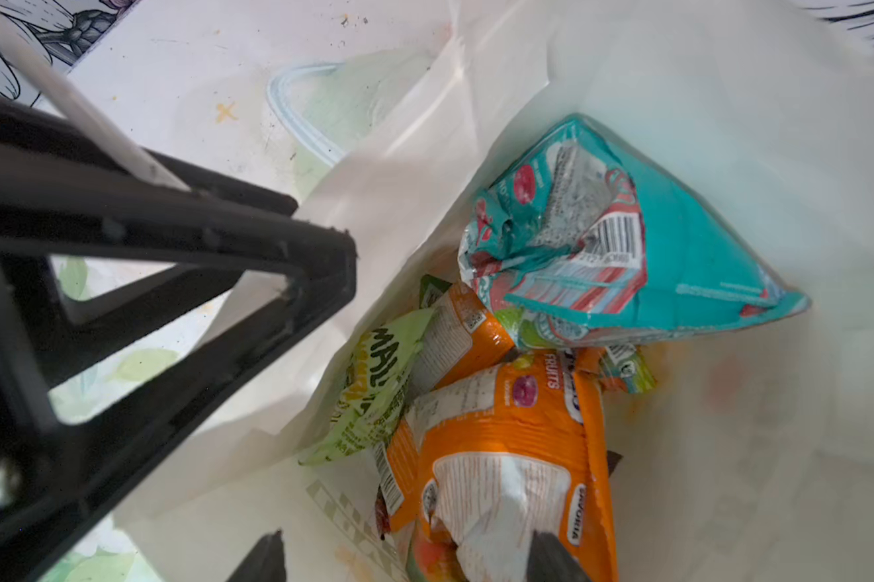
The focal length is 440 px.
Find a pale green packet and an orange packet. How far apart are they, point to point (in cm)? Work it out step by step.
Pale green packet: at (372, 396), depth ≈ 22.6 cm
Orange packet: at (505, 429), depth ≈ 17.6 cm
Gap in the image plane ≈ 5.6 cm
Depth gap = 22.6 - 17.6 = 5.0 cm
Distance = sqrt(gap in the image plane^2 + depth gap^2) = sqrt(5.6^2 + 5.0^2) = 7.5 cm
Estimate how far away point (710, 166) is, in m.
0.160
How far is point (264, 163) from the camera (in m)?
0.404
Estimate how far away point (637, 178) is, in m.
0.158
